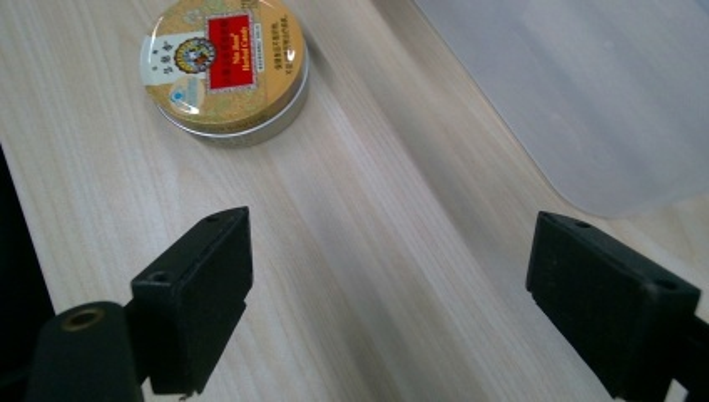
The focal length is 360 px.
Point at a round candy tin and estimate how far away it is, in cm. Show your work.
Pixel: (224, 51)
Edge pixels: (141, 72), (306, 72)
Size in pixels = 306 − 141 = 165 px
True size ≈ 6.9 cm
Distance from the camera = focal length × true size / size in pixels = 360 × 6.9 / 165 = 15.1 cm
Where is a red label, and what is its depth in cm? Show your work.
Pixel: (229, 29)
Edge pixels: (217, 53), (252, 51)
Size in pixels = √((252 − 217)² + (53 − 51)²) = 35 px
True size ≈ 1.5 cm
Distance from the camera = focal length × true size / size in pixels = 360 × 1.5 / 35 = 15.4 cm
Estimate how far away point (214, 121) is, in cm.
14.5
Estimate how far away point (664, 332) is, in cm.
6.2
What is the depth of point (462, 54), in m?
0.179
